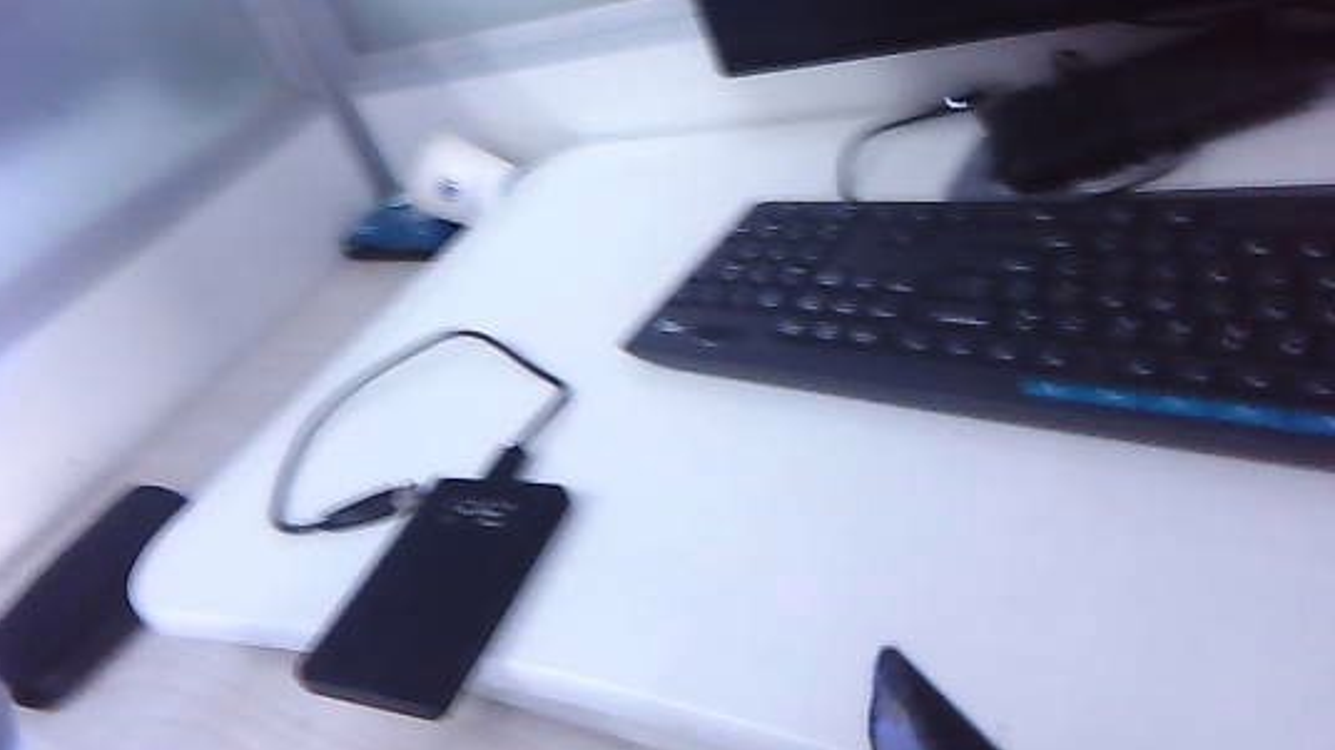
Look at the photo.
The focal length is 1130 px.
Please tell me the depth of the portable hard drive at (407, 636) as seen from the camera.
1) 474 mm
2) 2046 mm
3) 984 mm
1
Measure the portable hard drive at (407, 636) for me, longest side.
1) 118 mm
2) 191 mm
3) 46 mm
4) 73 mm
1
